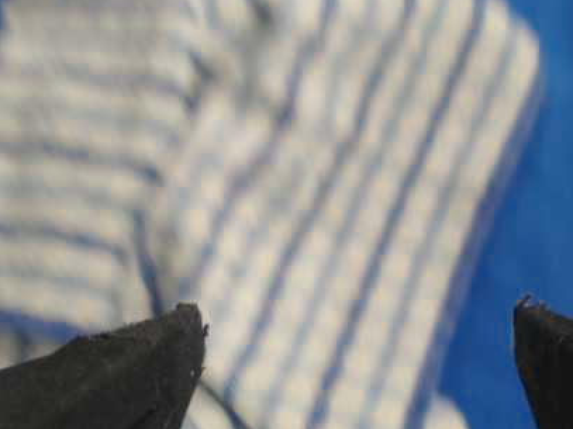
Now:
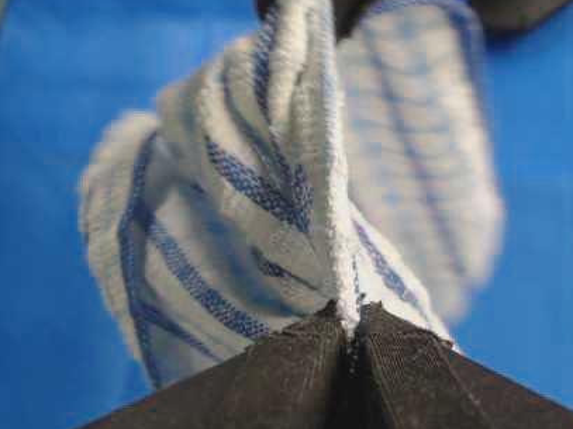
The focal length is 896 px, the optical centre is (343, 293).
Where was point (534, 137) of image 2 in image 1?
out of view
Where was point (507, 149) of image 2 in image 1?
out of view
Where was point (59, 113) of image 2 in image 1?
out of view
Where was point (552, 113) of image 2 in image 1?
out of view
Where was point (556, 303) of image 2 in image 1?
out of view
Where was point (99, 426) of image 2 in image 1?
on the gripper
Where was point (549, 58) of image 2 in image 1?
out of view
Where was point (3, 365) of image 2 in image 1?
out of view
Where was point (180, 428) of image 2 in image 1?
on the gripper
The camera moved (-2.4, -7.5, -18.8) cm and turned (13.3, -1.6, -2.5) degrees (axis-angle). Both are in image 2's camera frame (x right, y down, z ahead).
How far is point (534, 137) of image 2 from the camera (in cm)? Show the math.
Same point in image 1: out of view, so can't triangulate
Depth ≈ 56.0 cm
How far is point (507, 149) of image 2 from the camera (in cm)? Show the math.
Same point in image 1: out of view, so can't triangulate
Depth ≈ 55.7 cm
